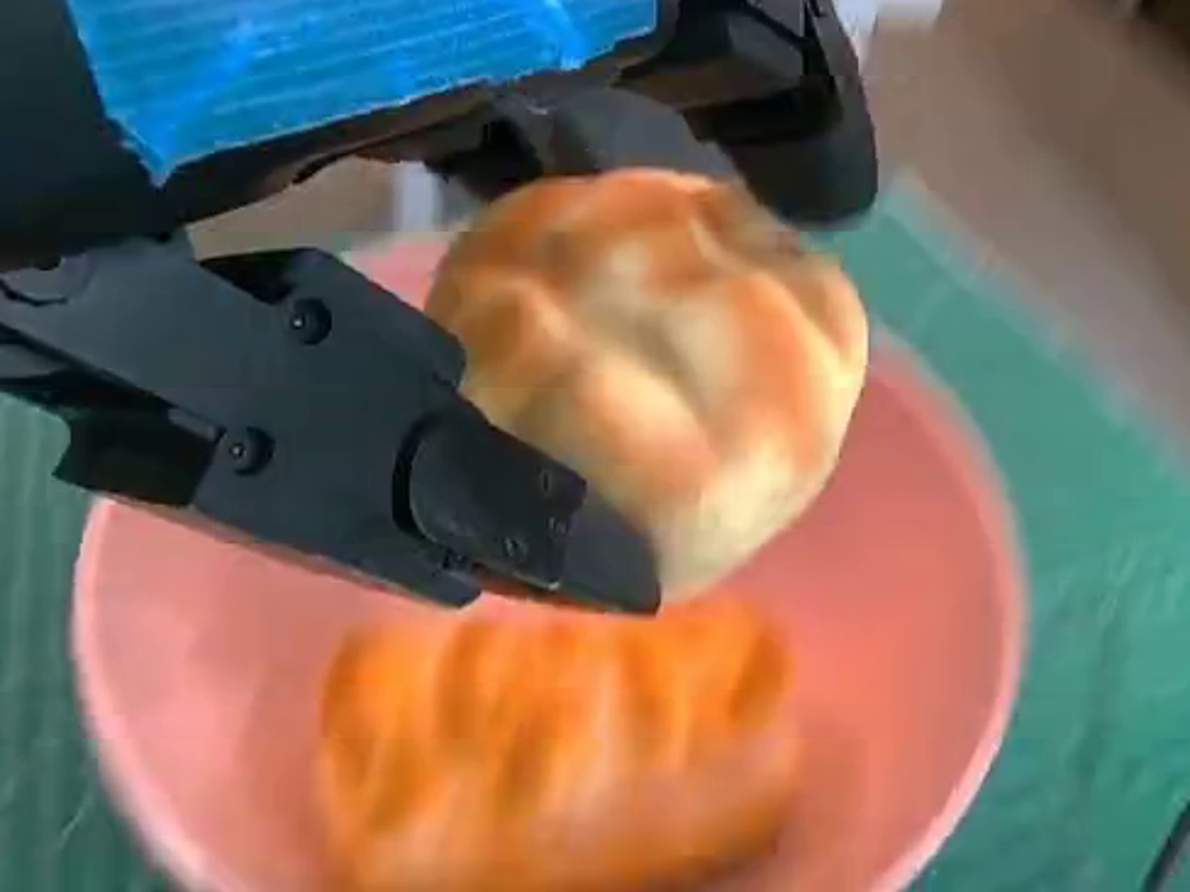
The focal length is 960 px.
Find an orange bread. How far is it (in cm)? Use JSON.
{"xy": [549, 751], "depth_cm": 19.0}
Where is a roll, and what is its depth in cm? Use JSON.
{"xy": [662, 364], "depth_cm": 13.5}
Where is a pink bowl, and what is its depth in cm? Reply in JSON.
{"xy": [952, 630], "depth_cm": 21.0}
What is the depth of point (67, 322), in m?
0.07
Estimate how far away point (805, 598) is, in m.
0.25
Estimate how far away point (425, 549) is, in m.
0.09
